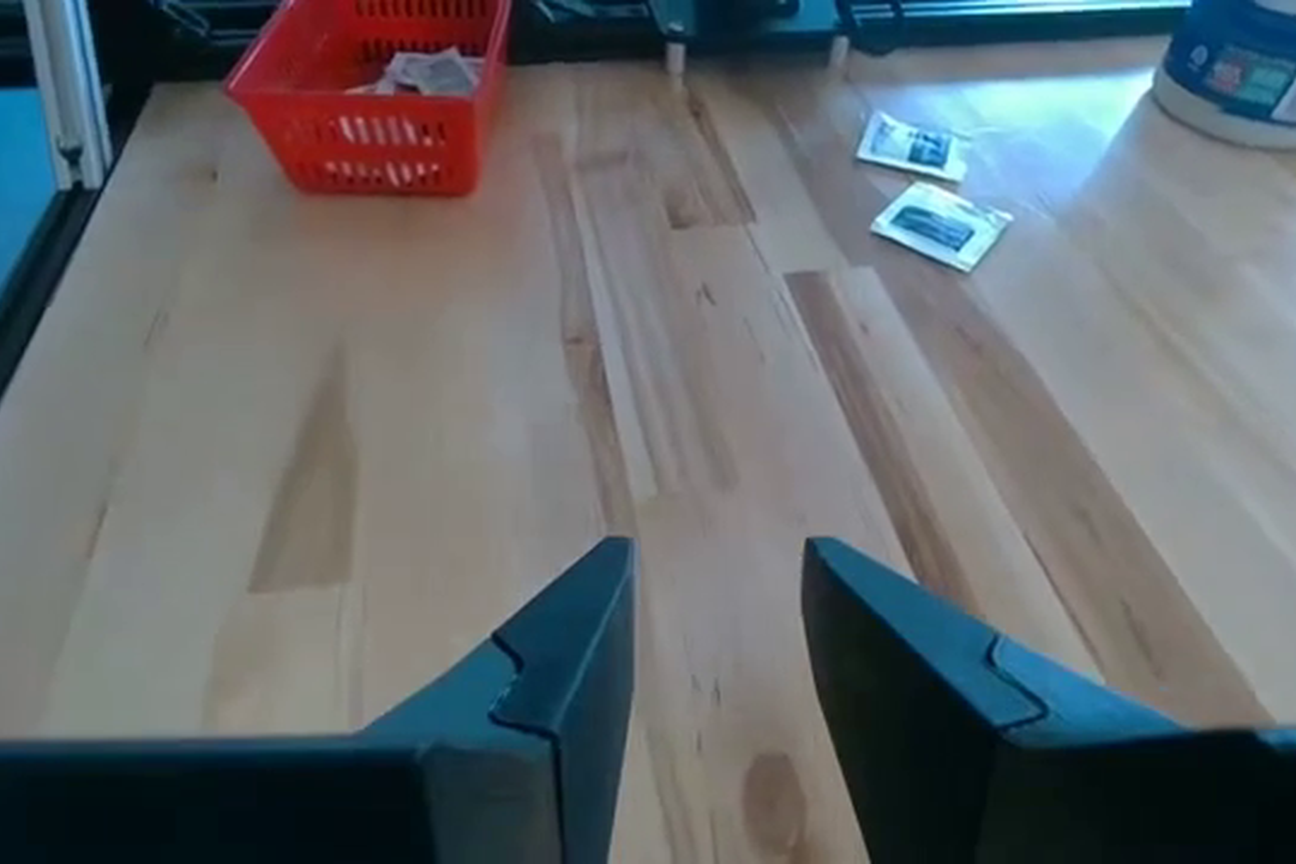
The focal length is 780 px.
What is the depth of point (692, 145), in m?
0.43
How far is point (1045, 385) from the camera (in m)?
0.32
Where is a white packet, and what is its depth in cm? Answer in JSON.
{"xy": [932, 219], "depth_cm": 38.8}
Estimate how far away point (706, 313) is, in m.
0.34
